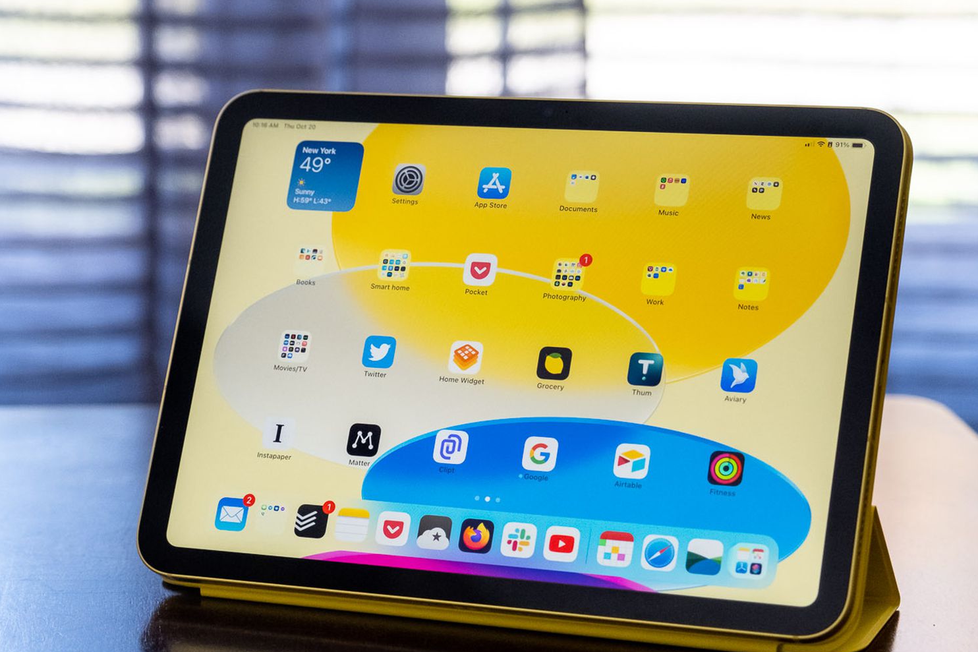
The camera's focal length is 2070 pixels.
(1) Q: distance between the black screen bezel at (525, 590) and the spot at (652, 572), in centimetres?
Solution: 4.2 cm
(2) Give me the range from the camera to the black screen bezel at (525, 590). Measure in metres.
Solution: 0.681 m
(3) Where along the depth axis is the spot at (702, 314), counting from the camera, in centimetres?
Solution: 70.7 cm
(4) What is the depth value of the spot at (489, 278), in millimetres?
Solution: 732 mm
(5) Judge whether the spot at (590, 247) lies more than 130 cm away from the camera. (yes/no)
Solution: no
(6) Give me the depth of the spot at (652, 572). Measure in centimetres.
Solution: 67.6 cm
